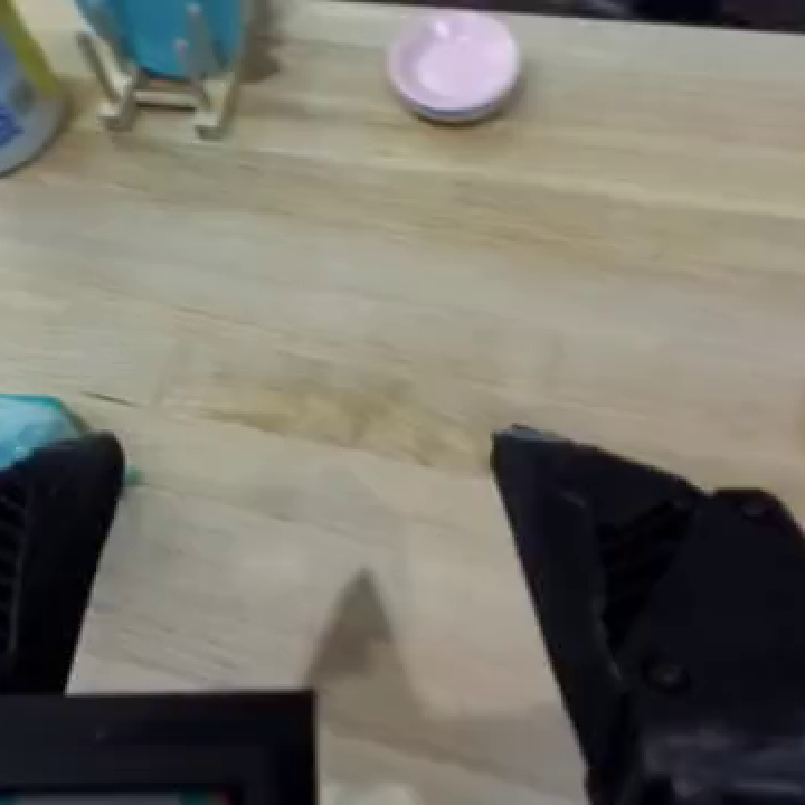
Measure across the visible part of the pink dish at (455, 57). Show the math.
True span ≈ 7.9 cm
Edge pixels: (387, 63), (517, 63)
Span in pixels = 517 - 387 = 130 px
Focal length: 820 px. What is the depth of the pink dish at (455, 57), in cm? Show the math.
Depth = focal length × true span / span in pixels = 820 × 7.9 / 130 = 49.8 cm
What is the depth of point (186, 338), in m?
0.485
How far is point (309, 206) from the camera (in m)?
0.506
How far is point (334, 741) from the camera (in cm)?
38.9
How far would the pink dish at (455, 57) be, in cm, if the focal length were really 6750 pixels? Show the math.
Depth = focal length × true span / span in pixels = 6750 × 7.9 / 130 = 410.2 cm
